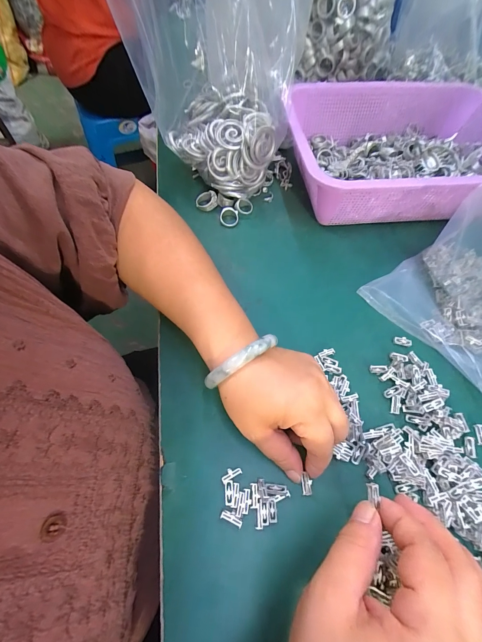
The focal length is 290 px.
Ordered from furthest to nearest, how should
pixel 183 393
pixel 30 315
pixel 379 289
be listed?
pixel 379 289
pixel 183 393
pixel 30 315

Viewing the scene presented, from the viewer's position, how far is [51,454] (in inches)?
6.73

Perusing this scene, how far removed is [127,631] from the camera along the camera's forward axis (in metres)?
0.184

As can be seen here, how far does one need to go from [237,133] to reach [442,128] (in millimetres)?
344

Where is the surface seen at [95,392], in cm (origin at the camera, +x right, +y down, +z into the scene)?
(-10.4, 5.1, 20.4)

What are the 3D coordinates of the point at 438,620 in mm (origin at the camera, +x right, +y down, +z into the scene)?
(83, 126, 120)

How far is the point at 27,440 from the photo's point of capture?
6.47 inches

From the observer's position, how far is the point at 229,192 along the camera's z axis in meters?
0.364

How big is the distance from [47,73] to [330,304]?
2463mm

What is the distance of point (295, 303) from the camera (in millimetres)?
315

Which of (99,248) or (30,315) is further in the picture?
(99,248)

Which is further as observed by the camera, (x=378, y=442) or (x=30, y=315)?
(x=378, y=442)

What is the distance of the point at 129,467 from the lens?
0.212 m

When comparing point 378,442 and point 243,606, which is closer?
point 243,606

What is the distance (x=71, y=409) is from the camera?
18.6cm

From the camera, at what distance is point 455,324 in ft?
0.975

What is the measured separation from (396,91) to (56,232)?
47.9cm

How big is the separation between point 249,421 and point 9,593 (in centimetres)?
15.1

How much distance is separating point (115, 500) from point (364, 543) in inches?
6.23

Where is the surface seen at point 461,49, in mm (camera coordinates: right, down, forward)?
(337, -415, 435)

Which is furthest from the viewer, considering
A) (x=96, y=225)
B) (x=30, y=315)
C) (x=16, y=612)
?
(x=96, y=225)

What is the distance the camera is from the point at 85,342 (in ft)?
0.727

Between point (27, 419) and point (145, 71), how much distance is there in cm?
33.7
